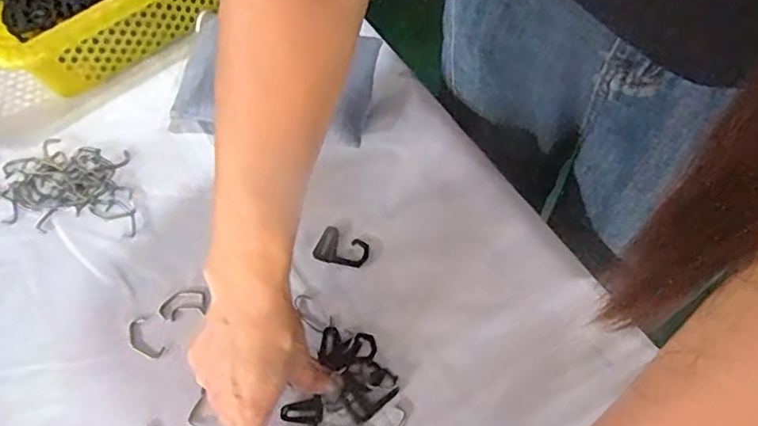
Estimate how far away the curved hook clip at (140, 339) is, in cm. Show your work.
Endpoints: (135, 318), (157, 359)
Actual size ≈ 3.5 cm
Size in the image = √((157 − 135)² + (359 − 318)²) = 47 px
Focal length ≈ 580 px
Depth = focal length × actual size / size in the image = 580 × 3.5 / 47 = 43.2 cm
